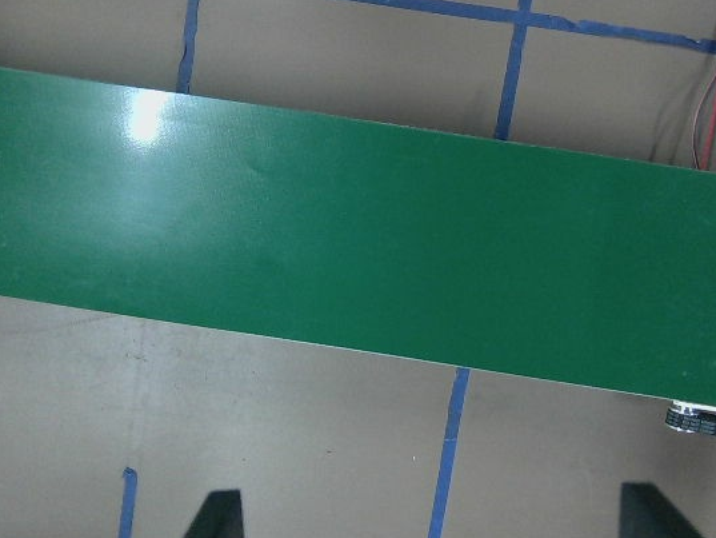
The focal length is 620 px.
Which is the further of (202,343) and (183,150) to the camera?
(202,343)

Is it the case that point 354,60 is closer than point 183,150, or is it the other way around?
point 183,150

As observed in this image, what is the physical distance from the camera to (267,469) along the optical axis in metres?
0.50

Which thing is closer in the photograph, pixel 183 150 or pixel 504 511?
pixel 183 150

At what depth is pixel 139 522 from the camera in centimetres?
50.7

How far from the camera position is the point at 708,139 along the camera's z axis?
45.0cm

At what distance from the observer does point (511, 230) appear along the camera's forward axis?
39.4cm

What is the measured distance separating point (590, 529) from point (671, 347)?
0.588 ft

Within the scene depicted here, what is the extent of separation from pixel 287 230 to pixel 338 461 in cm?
19.9

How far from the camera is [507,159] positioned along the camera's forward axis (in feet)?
1.28

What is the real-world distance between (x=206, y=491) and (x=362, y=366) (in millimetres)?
163

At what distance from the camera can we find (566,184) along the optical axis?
15.32 inches

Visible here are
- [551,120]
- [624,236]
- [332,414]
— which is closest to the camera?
[624,236]

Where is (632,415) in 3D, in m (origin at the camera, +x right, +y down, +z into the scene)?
(0.213, 0.114, 0.472)

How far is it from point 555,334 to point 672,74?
218 millimetres

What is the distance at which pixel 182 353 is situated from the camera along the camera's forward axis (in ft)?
1.61

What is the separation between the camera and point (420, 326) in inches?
15.91

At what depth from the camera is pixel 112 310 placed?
419 millimetres

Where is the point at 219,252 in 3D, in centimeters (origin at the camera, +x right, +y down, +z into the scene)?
(-9.1, -1.0, 41.1)

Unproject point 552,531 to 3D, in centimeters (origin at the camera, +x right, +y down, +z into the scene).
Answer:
(15.4, 20.8, 48.3)

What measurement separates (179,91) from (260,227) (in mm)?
145

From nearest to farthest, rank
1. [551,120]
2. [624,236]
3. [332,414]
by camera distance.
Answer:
[624,236] → [551,120] → [332,414]

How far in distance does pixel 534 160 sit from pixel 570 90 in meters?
0.10
